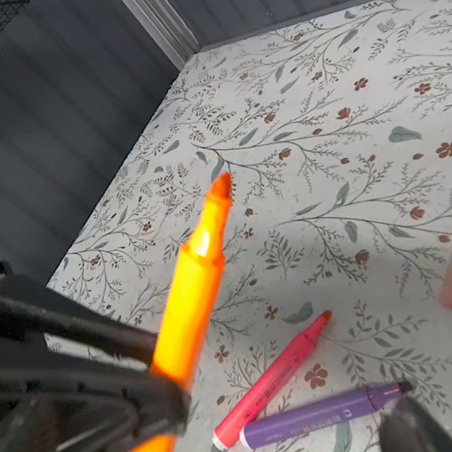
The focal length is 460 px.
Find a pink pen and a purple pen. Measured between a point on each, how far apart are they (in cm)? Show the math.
Pink pen: pixel (272, 378), depth ≈ 33.5 cm
Purple pen: pixel (318, 418), depth ≈ 29.8 cm
Difference in the image plane ≈ 2.7 cm
Depth difference = 33.5 - 29.8 = 3.7 cm
Total distance = √(difference in the image plane² + depth difference²) = √(2.7² + 3.7²) = 4.6 cm
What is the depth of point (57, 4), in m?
0.733
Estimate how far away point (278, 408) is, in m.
0.332
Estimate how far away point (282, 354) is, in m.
0.341
